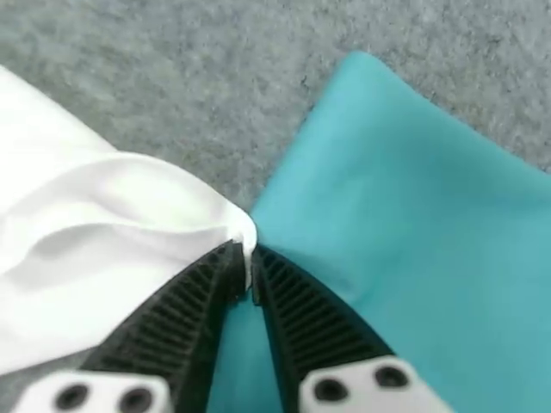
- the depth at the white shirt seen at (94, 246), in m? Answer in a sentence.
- Along the camera's viewing axis, the white shirt seen at (94, 246) is 0.110m out.
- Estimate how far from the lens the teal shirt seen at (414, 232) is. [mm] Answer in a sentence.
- The teal shirt seen at (414, 232) is at a depth of 133mm.
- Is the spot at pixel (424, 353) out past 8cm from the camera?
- yes
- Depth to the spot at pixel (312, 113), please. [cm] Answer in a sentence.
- Measured from the camera, the spot at pixel (312, 113) is 12.3cm away.
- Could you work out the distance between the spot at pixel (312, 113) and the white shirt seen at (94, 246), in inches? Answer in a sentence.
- The 3D distance between the spot at pixel (312, 113) and the white shirt seen at (94, 246) comes to 3.0in.
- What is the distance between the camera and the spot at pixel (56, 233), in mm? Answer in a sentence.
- Looking through the camera, the spot at pixel (56, 233) is about 106mm away.
